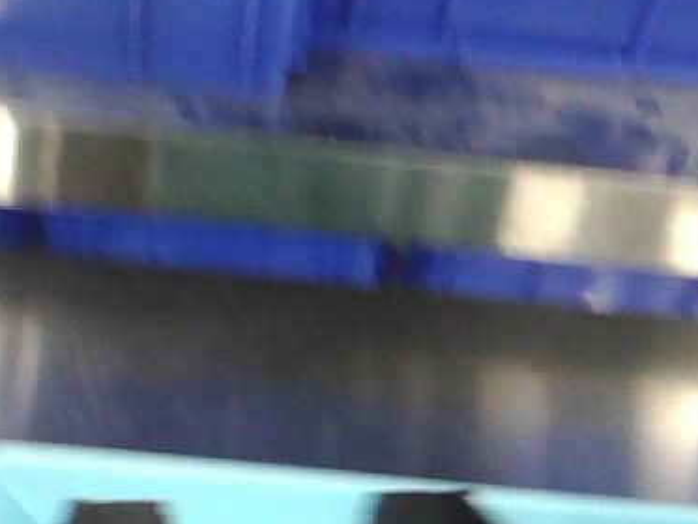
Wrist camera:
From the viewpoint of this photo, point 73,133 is 45.2 cm away.
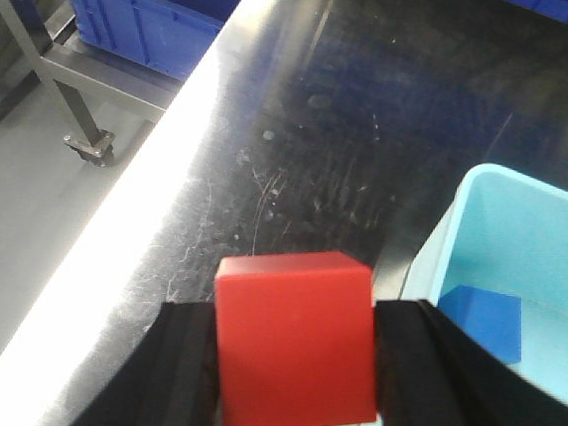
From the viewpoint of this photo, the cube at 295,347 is 10.4 cm away.
